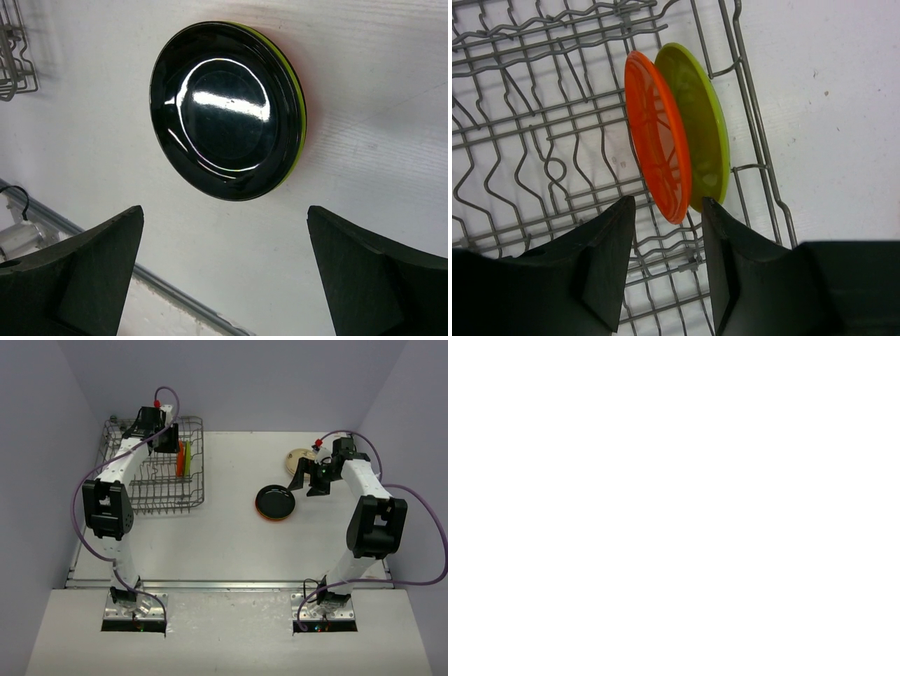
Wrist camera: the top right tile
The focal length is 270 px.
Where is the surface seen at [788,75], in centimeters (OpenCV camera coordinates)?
(13.0, -11.3, 32.1)

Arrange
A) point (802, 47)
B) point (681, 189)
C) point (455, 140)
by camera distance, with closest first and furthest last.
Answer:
point (681, 189) → point (455, 140) → point (802, 47)

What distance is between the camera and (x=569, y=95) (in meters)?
0.30

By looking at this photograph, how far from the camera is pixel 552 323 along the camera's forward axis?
6.0 cm

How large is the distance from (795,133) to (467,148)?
0.37 m

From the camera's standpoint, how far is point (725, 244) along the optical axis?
3.19 inches

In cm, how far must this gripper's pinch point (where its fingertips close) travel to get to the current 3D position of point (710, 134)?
6.0

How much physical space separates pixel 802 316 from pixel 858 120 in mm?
371

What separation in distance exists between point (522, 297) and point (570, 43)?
12.08 inches

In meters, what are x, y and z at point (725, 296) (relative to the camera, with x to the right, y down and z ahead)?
(0.013, 0.035, 0.076)

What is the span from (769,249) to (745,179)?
25.4cm

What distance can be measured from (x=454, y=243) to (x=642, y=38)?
0.30 m

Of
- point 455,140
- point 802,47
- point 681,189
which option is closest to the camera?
point 681,189

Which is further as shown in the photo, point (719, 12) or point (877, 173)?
point (877, 173)

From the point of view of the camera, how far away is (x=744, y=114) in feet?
1.05

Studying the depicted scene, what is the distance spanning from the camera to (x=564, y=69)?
295 mm

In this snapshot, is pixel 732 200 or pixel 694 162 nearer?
pixel 694 162

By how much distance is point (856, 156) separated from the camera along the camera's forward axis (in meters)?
0.34

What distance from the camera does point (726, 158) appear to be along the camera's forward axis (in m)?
0.18

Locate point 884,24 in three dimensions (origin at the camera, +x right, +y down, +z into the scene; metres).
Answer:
(0.251, -0.178, 0.329)

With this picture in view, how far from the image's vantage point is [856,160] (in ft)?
1.11

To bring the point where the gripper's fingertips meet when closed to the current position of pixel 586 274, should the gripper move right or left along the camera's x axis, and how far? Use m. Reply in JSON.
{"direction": "left", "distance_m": 0.018}

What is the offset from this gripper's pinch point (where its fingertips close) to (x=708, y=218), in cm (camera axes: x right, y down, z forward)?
(1.8, 0.3, -3.5)

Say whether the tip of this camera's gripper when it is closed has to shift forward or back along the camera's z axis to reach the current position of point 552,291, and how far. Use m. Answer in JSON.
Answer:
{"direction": "back", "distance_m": 0.094}

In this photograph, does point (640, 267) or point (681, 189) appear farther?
point (640, 267)

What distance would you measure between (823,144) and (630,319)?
0.31m

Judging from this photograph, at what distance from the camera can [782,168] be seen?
0.33m
